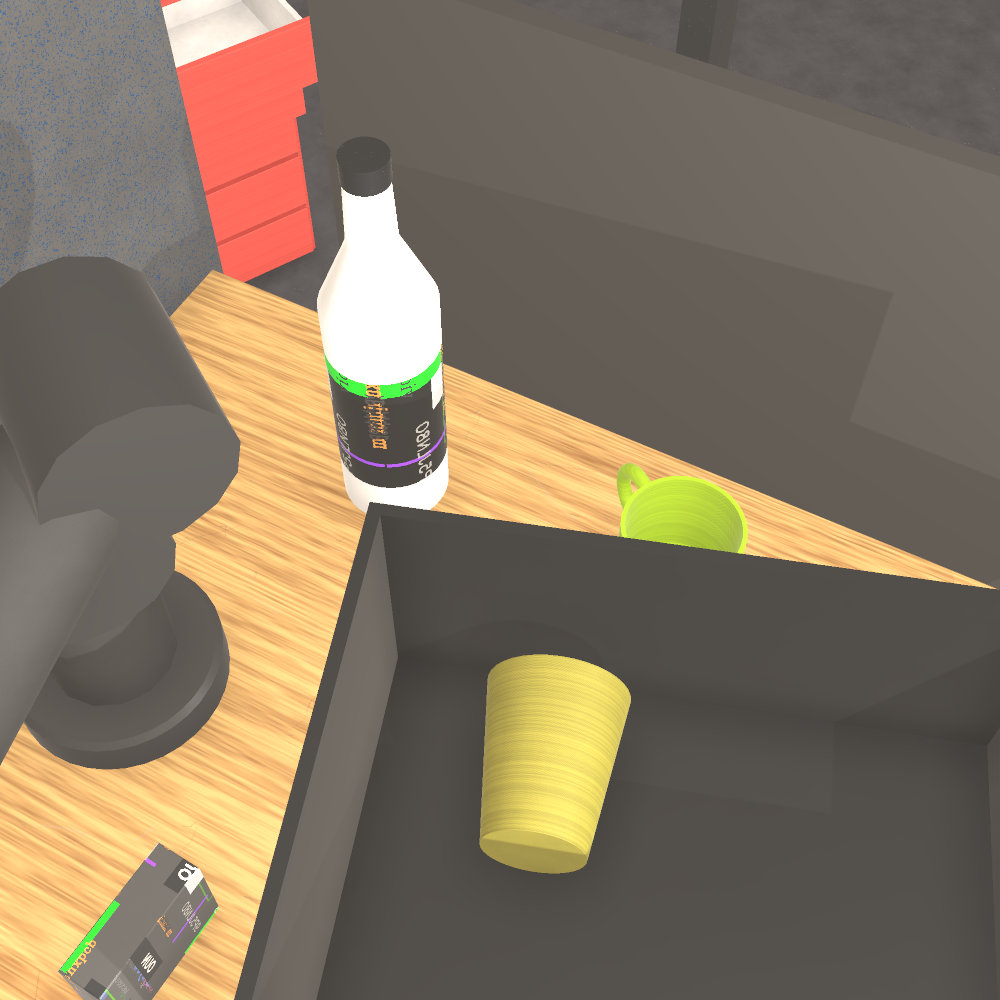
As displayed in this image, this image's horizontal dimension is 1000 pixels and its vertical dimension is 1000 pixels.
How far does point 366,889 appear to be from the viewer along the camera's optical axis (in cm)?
81.2

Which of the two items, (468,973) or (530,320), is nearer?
(468,973)

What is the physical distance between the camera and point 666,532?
944 millimetres

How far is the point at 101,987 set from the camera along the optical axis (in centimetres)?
71.6

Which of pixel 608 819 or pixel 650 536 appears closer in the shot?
pixel 608 819

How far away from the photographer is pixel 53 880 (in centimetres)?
81.8

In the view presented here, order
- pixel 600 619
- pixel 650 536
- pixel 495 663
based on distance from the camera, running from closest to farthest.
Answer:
pixel 600 619
pixel 495 663
pixel 650 536

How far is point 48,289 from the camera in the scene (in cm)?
68.0

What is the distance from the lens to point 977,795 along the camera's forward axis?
847mm

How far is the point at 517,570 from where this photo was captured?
789mm

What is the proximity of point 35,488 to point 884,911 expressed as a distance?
538 millimetres

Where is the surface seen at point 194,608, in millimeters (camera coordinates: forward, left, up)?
(887, 200, -71)

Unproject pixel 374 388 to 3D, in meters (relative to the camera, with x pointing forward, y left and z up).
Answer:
(0.850, 0.079, 0.070)

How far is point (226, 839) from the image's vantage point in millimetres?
833

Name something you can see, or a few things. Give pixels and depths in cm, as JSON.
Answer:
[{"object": "bottle", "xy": [383, 345], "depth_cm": 81.7}]

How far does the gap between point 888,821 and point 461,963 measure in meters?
0.28

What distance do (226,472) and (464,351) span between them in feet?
2.29

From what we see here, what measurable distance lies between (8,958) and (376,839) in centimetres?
22.3
